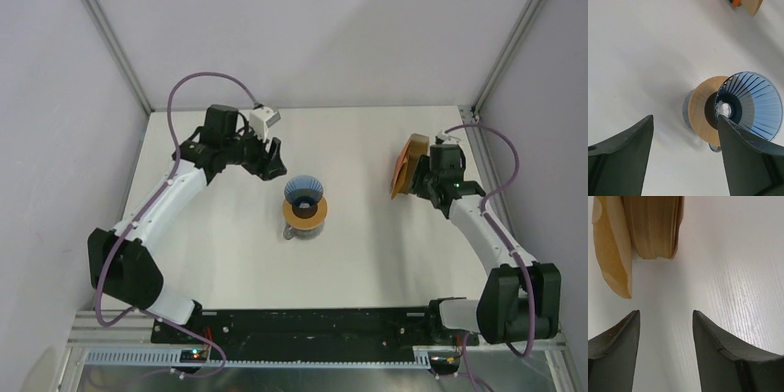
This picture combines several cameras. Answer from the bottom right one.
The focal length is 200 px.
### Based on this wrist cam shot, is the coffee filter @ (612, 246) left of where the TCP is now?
Yep

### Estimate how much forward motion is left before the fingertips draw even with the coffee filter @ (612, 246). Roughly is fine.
Roughly 2 in

